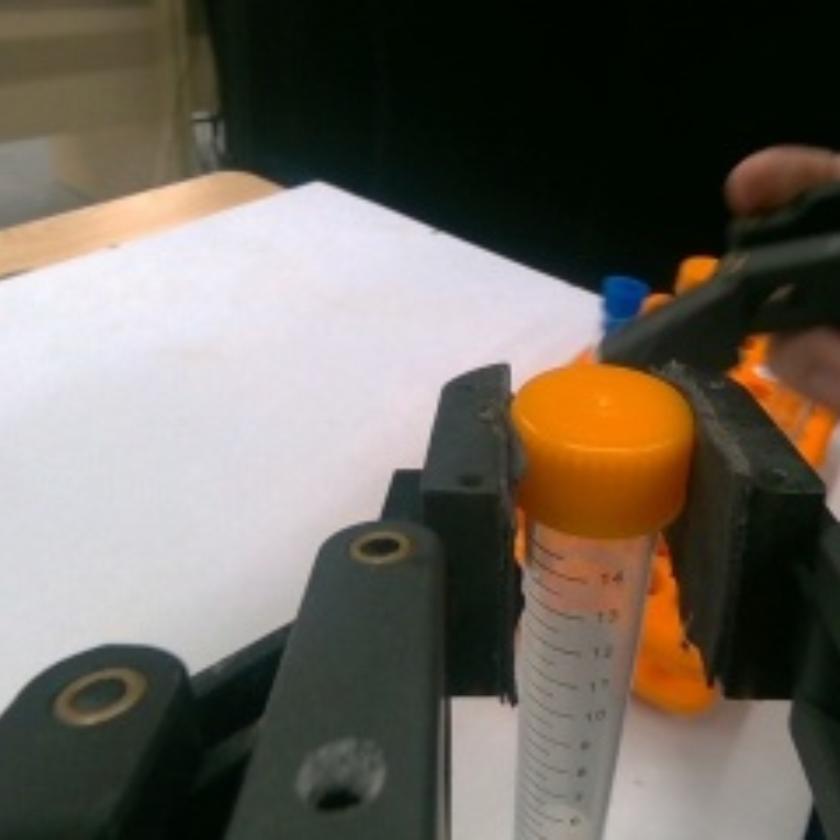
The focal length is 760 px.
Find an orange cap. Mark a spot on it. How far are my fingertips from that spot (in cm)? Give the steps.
Where the fingertips would meet: pixel (578, 433), depth ≈ 11.2 cm
Orange cap: pixel (603, 449), depth ≈ 7.6 cm
Forward = object depth - fingertip depth = 7.6 - 11.2 = -3.6 cm
Right of the fingertips ≈ -0.1 cm
Down from the fingertips ≈ 0.1 cm
Total distance = √(forward² + right² + down²) = √((-3.6)² + (-0.1)² + 0.1²) = 3.6 cm
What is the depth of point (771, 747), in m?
0.280
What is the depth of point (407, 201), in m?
1.425
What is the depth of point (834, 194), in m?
0.197
